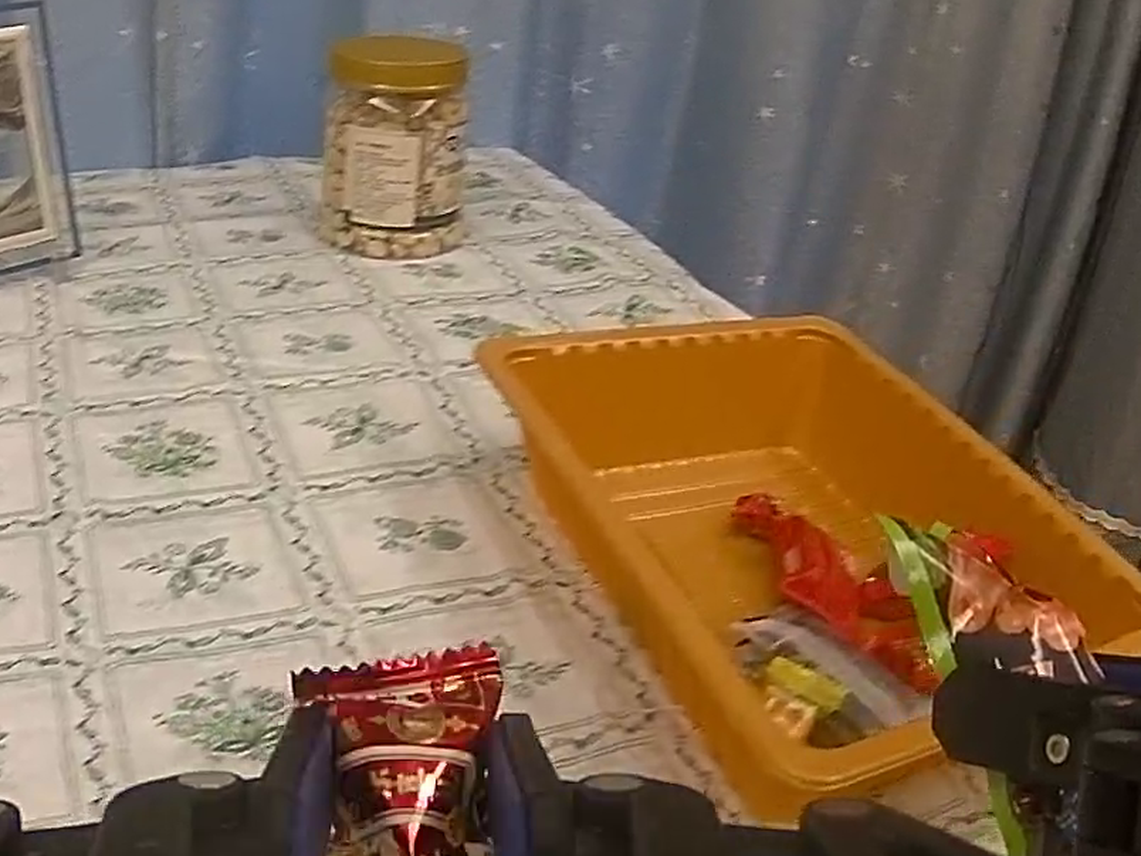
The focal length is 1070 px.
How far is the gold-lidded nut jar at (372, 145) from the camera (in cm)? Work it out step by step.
Physical size ≈ 9.4 cm
Endpoints: (323, 145), (462, 147)
Size in the image = √((462 - 323)² + (147 - 145)²) = 139 px
Distance = focal length × physical size / size in the image = 1070 × 9.4 / 139 = 72.4 cm
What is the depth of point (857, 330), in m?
1.408
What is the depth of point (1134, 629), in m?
0.355
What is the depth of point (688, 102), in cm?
109.9
